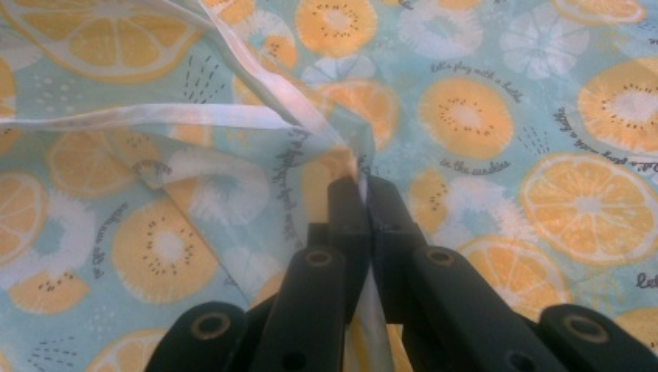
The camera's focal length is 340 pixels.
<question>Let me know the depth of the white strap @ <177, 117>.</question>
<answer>The camera is 14.8 centimeters from the white strap @ <177, 117>.</answer>
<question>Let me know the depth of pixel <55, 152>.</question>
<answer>The camera is 15.8 centimeters from pixel <55, 152>.</answer>
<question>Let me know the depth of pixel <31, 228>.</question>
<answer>The camera is 14.2 centimeters from pixel <31, 228>.</answer>
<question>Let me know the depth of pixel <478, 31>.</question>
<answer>The camera is 18.5 centimeters from pixel <478, 31>.</answer>
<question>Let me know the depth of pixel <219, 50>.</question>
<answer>The camera is 17.4 centimeters from pixel <219, 50>.</answer>
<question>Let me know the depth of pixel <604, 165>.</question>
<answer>The camera is 15.3 centimeters from pixel <604, 165>.</answer>
